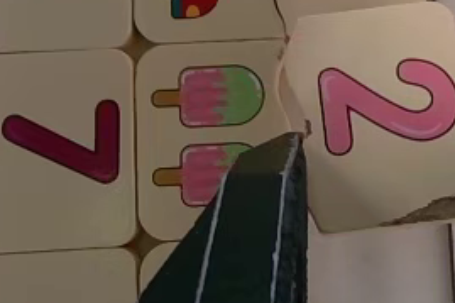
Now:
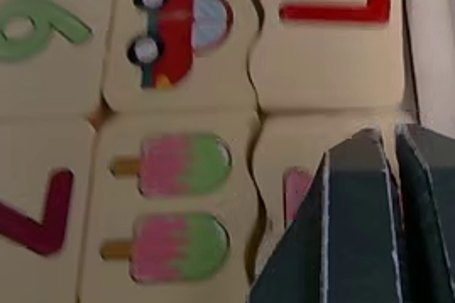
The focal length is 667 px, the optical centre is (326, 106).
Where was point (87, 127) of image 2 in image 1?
[124, 59]
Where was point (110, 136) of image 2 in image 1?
[147, 67]
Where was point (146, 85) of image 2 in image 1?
[176, 14]
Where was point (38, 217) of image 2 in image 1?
[91, 147]
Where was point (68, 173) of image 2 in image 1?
[113, 105]
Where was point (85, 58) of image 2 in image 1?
out of view
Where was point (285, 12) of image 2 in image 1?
out of view
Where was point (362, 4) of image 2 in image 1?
out of view
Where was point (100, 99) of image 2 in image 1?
[133, 28]
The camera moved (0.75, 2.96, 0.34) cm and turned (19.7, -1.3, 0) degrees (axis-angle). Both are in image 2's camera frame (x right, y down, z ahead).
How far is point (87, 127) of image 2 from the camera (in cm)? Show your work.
Match in image 1: (124, 59)
Lens distortion: small
Without the rotation = (124, 59) rotated by (-19.7, 1.3, 0) degrees = (134, 293)
Disparity in y = 293 − 127 = 166 px
Pixels from centre = 293 − 106 = 187 px
Depth = (focal length × move down − pixels from centre × move ahead) / disparity = (667 × 2.96 − 187 × 0.34) / 166 = (1974.32 − 63.58) / 166 = 1910.74 / 166 = 11.5 cm
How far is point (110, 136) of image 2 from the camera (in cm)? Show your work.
Match in image 1: (147, 67)
Lens distortion: small
Without the rotation = (147, 67) rotated by (-19.7, 1.3, 0) degrees = (156, 301)
Disparity in y = 301 − 136 = 165 px
Pixels from centre = 301 − 106 = 195 px
Depth = (focal length × move down − pixels from centre × move ahead) / disparity = (667 × 2.96 − 195 × 0.34) / 165 = (1974.32 − 66.3) / 165 = 1908.02 / 165 = 11.6 cm
